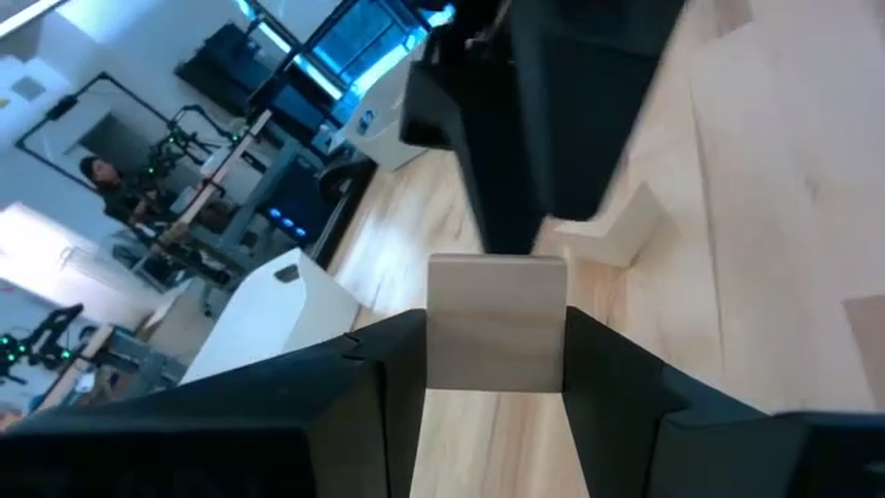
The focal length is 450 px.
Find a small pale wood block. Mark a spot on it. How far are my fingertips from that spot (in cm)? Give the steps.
Where the fingertips would meet: pixel (488, 332), depth ≈ 11.0 cm
Small pale wood block: pixel (495, 295), depth ≈ 9.8 cm
Forward = object depth - fingertip depth = 9.8 - 11.0 = -1.2 cm
Right of the fingertips ≈ 0.1 cm
Down from the fingertips ≈ -1.0 cm
Distance = sqrt(forward^2 + right^2 + down^2) = sqrt((-1.2)^2 + 0.1^2 + (-1.0)^2) = 1.6 cm
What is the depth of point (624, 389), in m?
0.07
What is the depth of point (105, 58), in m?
3.52
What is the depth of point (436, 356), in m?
0.10
